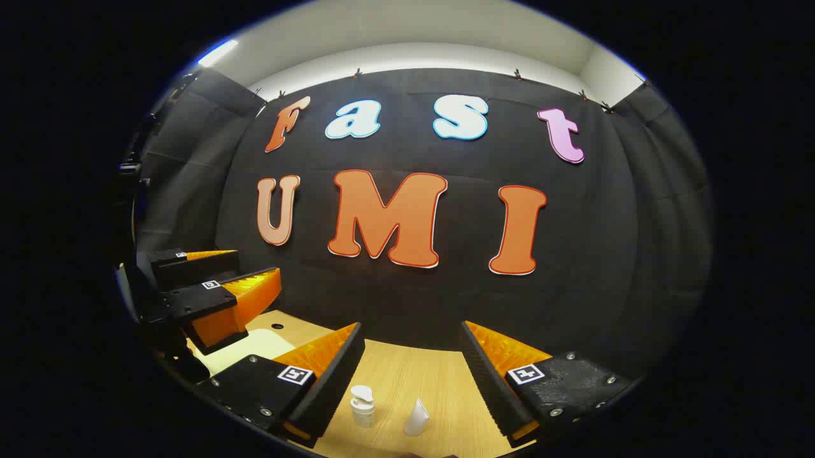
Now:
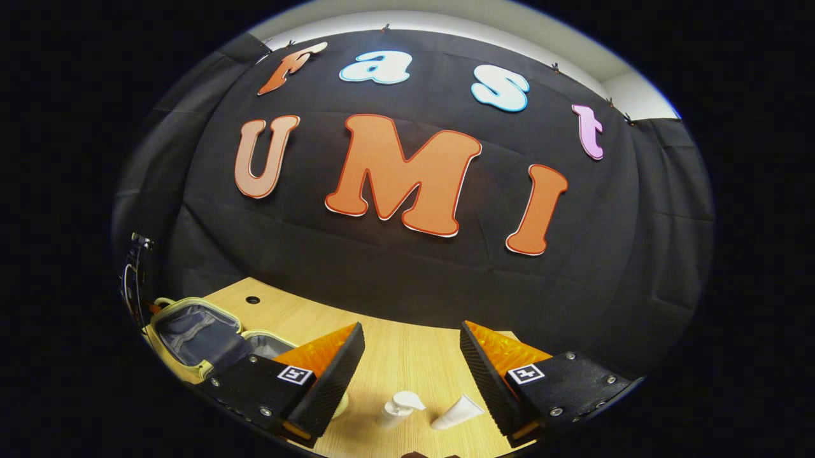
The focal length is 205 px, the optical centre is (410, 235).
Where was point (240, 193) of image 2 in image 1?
[264, 241]
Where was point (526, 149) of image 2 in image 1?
[493, 173]
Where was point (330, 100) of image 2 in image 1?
[321, 159]
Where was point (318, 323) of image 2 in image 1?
hidden
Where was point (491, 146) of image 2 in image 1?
[456, 179]
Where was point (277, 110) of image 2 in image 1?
[283, 166]
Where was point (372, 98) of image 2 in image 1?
[352, 153]
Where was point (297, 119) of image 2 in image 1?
[297, 179]
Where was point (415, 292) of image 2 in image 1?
[412, 318]
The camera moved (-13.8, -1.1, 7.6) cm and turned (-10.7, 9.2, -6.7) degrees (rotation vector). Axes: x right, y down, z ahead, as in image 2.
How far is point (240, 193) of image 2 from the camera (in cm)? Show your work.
Same point in image 1: (264, 241)
Lens distortion: too large to triangulate
Estimated depth ≈ 49.3 cm
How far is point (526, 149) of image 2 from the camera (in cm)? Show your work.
Same point in image 1: (493, 173)
Lens distortion: too large to triangulate
Estimated depth ≈ 46.9 cm
